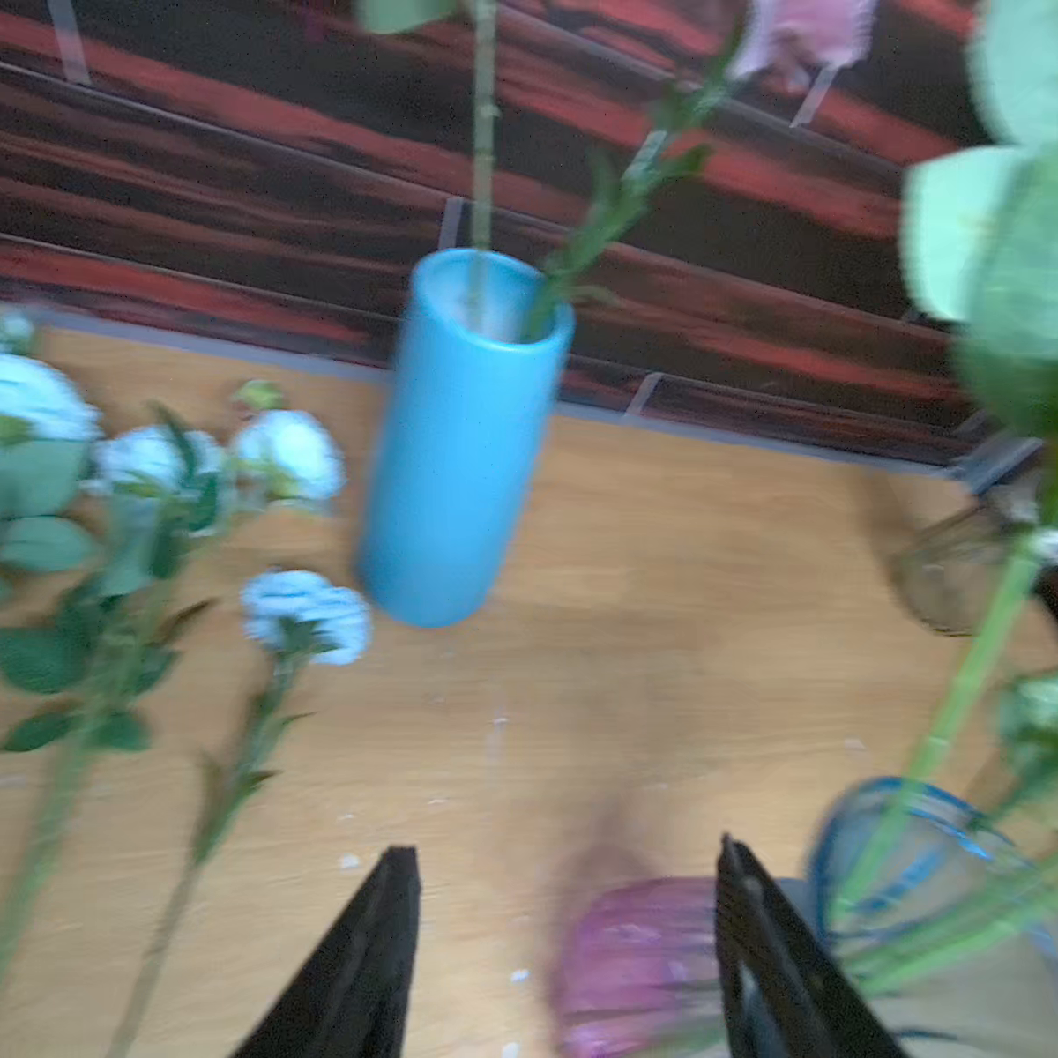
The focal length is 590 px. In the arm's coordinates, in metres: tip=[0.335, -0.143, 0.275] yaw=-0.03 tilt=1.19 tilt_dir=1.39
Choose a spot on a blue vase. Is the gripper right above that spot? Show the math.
Blue vase: at (473, 380)
Spot straight below the gripper: (362, 998)
Offset right in the picture ~ -0.014 m (measured in the arm's xy plane; from this camera angle, the point appears right of the landing spot)
Offset up in the picture ~ 0.197 m
Picture right, in the arm's axes = (cos(yaw), sin(yaw)) = (cos(-0.03), sin(-0.03)) = (1.000, -0.030)
Picture up, in the arm's axes = (-sin(yaw), cos(yaw)) = (0.030, 1.000)
Move = offset right * picture right + offset up * picture up = -0.014 * (1.000, -0.030) + 0.197 * (0.030, 1.000) = (-0.008, 0.197) m
Goal = tip + move = (0.335, -0.143) + (-0.008, 0.197) = (0.327, 0.054) m
Distance to move = sqrt((-0.008)**2 + 0.197**2) = 0.197 m
Lined up (within 0.02 m)? 0.197 >= 0.02, so no
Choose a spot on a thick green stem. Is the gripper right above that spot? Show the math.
Thick green stem: at (114, 674)
Spot straight below the gripper: (362, 998)
Offset right in the picture ~ -0.156 m
Offset up in the picture ~ 0.127 m
Picture right, in the arm's axes = (cos(yaw), sin(yaw)) = (cos(-0.03), sin(-0.03)) = (1.000, -0.030)
Picture up, in the arm's axes = (-sin(yaw), cos(yaw)) = (0.030, 1.000)
Move = offset right * picture right + offset up * picture up = -0.156 * (1.000, -0.030) + 0.127 * (0.030, 1.000) = (-0.152, 0.132) m
Goal = tip + move = (0.335, -0.143) + (-0.152, 0.132) = (0.183, -0.011) m
Distance to move = sqrt((-0.152)**2 + 0.132**2) = 0.201 m
Lined up (within 0.02 m)? 0.201 >= 0.02, so no
